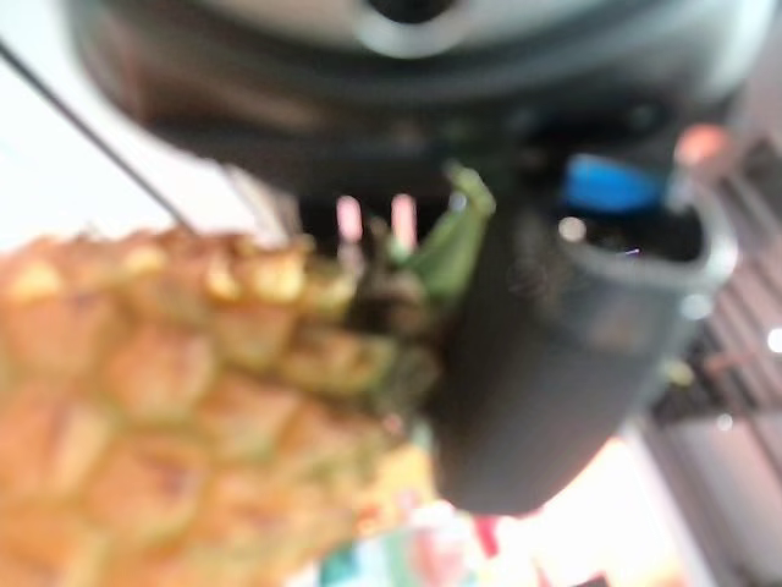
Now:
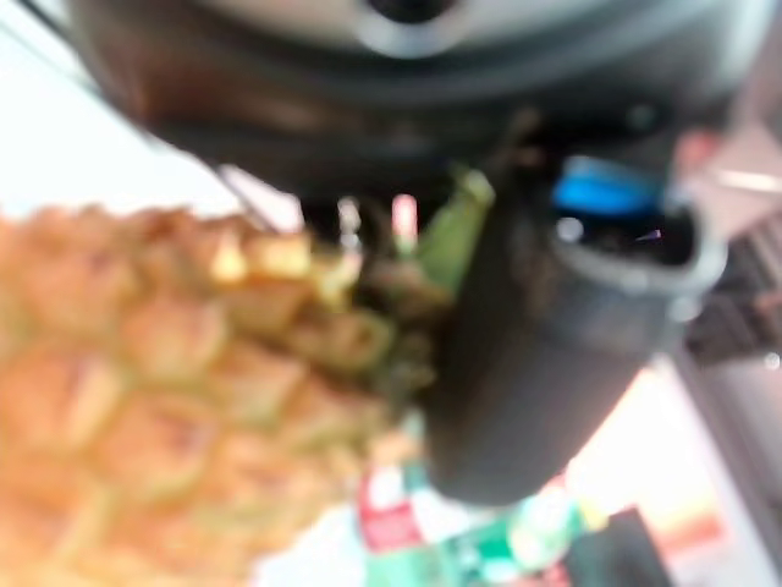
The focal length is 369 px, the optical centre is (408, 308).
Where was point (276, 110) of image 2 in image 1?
on the gripper
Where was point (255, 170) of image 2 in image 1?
on the gripper
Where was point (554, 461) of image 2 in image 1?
on the gripper
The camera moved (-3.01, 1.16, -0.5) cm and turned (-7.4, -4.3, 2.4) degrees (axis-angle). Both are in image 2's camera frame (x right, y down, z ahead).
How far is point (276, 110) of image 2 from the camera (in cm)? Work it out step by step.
Match in image 1: it moves with the camera, so can't triangulate
Estimated depth ≈ 5.0 cm
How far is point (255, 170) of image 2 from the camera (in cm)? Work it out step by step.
Match in image 1: it moves with the camera, so can't triangulate
Estimated depth ≈ 6.1 cm
